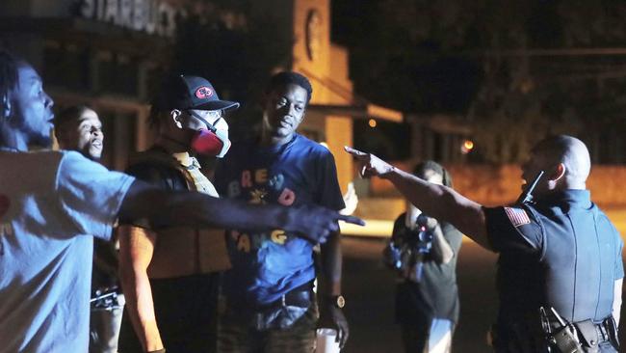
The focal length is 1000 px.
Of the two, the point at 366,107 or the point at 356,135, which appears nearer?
the point at 366,107

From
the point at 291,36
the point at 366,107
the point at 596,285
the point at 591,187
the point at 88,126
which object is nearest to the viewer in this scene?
the point at 596,285

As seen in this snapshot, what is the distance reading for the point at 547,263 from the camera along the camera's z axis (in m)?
3.90

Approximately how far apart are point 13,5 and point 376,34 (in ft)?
66.2

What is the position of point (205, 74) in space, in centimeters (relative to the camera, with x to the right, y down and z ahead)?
(-144, -137, 1348)

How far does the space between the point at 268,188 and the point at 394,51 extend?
28.4m

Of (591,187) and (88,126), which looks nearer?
(88,126)

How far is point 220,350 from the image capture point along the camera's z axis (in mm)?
4332

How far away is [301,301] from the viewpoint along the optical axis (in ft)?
14.3

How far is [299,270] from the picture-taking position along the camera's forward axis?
4.38 m

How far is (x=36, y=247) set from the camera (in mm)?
2545

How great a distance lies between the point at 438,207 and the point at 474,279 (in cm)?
1007

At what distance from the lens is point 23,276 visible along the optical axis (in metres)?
2.56

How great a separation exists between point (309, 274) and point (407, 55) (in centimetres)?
2990

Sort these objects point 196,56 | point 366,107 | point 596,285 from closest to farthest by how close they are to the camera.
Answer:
point 596,285 < point 196,56 < point 366,107

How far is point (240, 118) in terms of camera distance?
13.0 metres

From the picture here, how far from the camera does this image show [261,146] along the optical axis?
14.9 feet

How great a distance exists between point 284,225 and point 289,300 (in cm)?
204

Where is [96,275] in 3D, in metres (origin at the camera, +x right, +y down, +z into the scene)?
(-1.10, 0.50, 5.10)

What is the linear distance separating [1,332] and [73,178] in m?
0.48

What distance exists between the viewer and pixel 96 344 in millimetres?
5219

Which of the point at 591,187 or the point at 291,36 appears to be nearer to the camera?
the point at 291,36

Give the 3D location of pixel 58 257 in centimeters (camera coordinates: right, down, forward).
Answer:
(-65, 21, 257)
